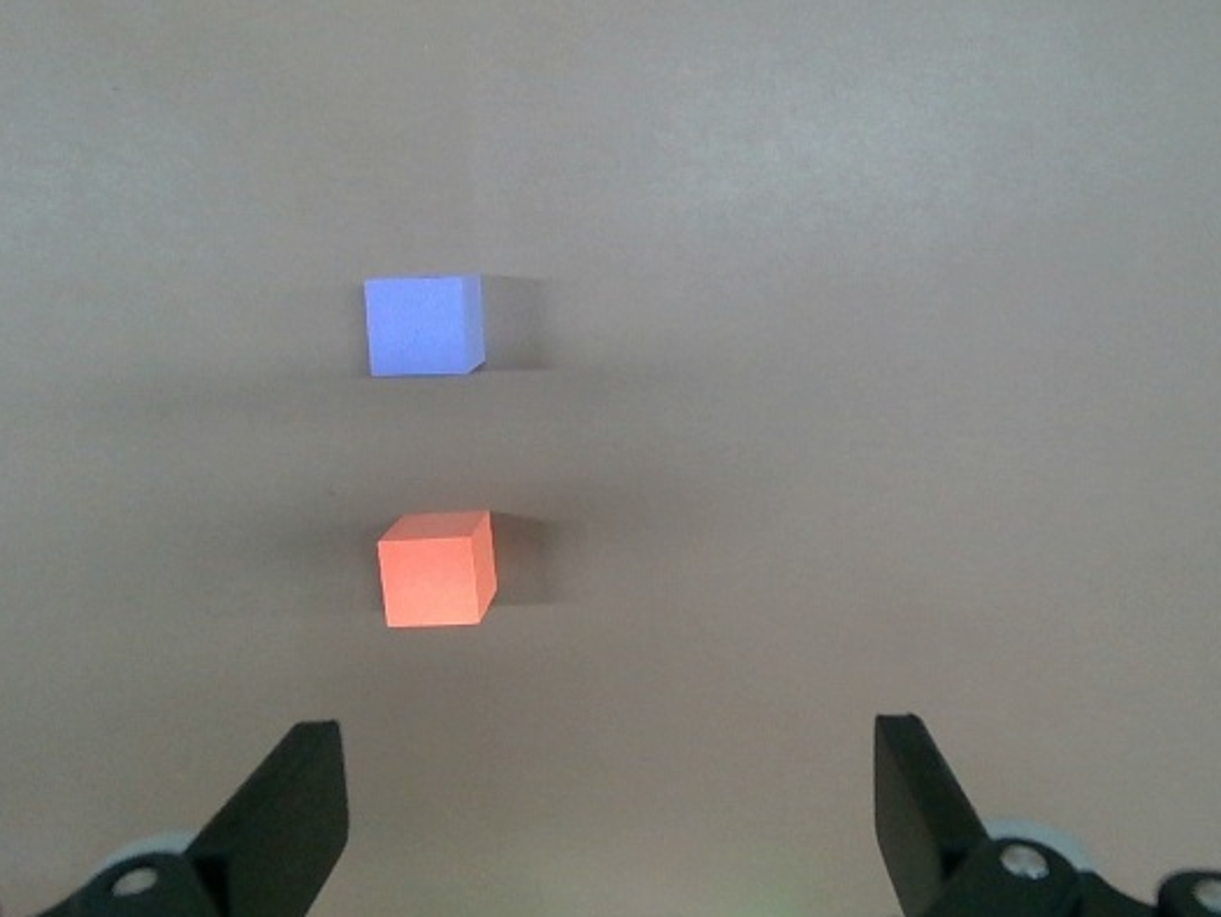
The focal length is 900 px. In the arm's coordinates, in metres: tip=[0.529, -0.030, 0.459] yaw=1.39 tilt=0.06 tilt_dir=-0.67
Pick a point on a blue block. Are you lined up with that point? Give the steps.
Blue block: pixel (423, 321)
Where the gripper would land: (667, 376)
Gap right in the picture ~ -0.149 m
Gap up in the picture ~ 0.045 m
Picture right, in the arm's axes = (cos(yaw), sin(yaw)) = (cos(1.39), sin(1.39)) = (0.180, 0.984)
Picture up, in the arm's axes = (-sin(yaw), cos(yaw)) = (-0.984, 0.180)
Move = gap right * picture right + gap up * picture up = -0.149 * (0.180, 0.984) + 0.045 * (-0.984, 0.180) = (-0.071, -0.139) m
New position = tip + move = (0.529, -0.030) + (-0.071, -0.139) = (0.458, -0.169) m
Length of the move = sqrt((-0.071)**2 + (-0.139)**2) = 0.156 m
Lined up (within 0.02 m)? 0.156 >= 0.02, so no
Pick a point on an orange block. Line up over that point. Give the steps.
Orange block: pixel (439, 581)
Where the gripper would land: (667, 376)
Gap right in the picture ~ -0.148 m
Gap up in the picture ~ -0.124 m
Picture right, in the arm's axes = (cos(yaw), sin(yaw)) = (cos(1.39), sin(1.39)) = (0.180, 0.984)
Picture up, in the arm's axes = (-sin(yaw), cos(yaw)) = (-0.984, 0.180)
Move = gap right * picture right + gap up * picture up = -0.148 * (0.180, 0.984) + (-0.124) * (-0.984, 0.180) = (0.095, -0.168) m
New position = tip + move = (0.529, -0.030) + (0.095, -0.168) = (0.624, -0.198) m
Length of the move = sqrt(0.095**2 + (-0.168)**2) = 0.193 m
Lined up before moving (within 0.02 m)? 0.193 >= 0.02, so no
